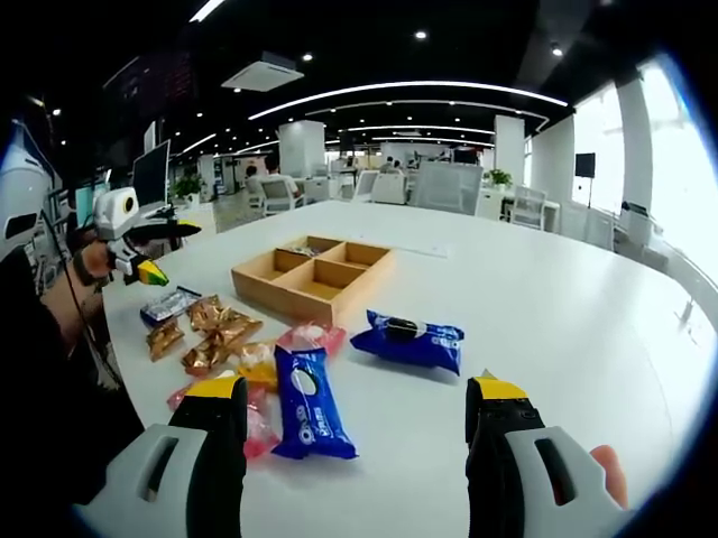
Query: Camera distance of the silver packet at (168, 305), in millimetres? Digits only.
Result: 290
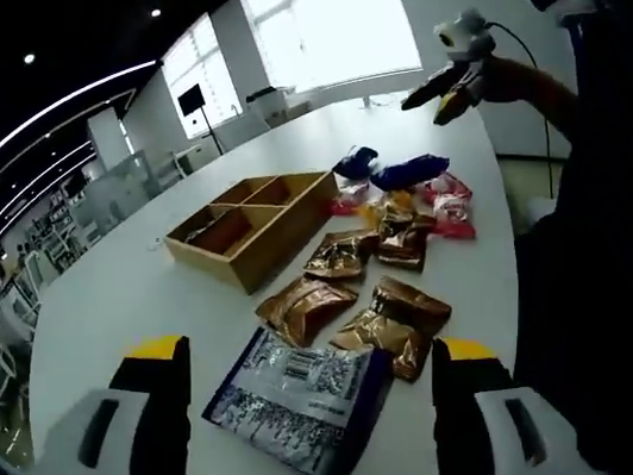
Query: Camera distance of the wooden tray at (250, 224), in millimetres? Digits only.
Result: 351
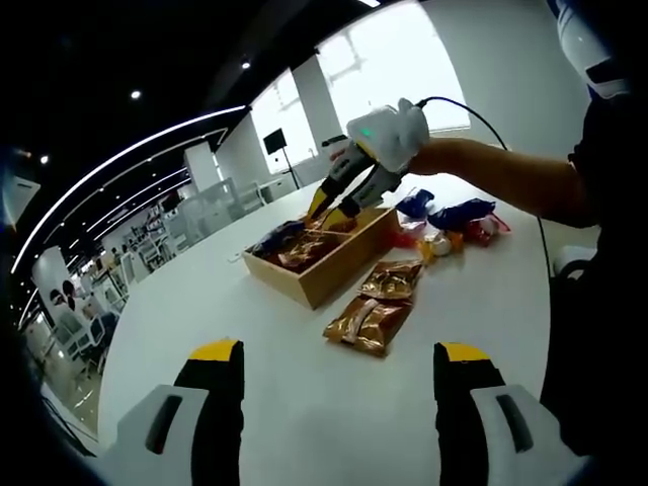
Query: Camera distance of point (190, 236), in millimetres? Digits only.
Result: 1125
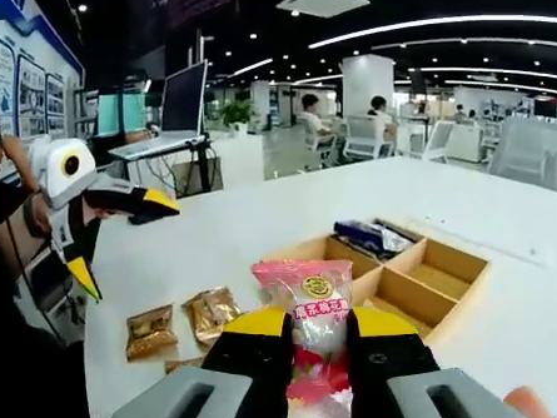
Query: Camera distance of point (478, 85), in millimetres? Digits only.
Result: 3761
